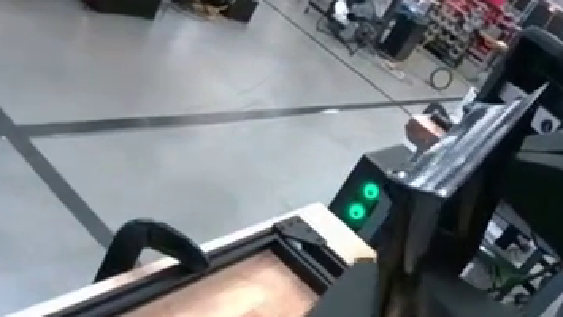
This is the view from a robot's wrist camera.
How much farther from the viewer is the surface at (397, 126) than the surface at (114, 222)? Roughly 269 cm.
Give me the range from the camera to the surface at (213, 165). Roughly 259 cm.
How much distance separates the camera from the surface at (419, 87)? Roughly 569 cm.
How far does the surface at (49, 219) lie from the point of view of this shot? Roughly 182 cm.
Check if the surface at (173, 78) is closer to camera than the surface at (192, 303). Nope.
Could you work out the distance between the surface at (173, 78) and the surface at (419, 87)? Roughly 333 cm.
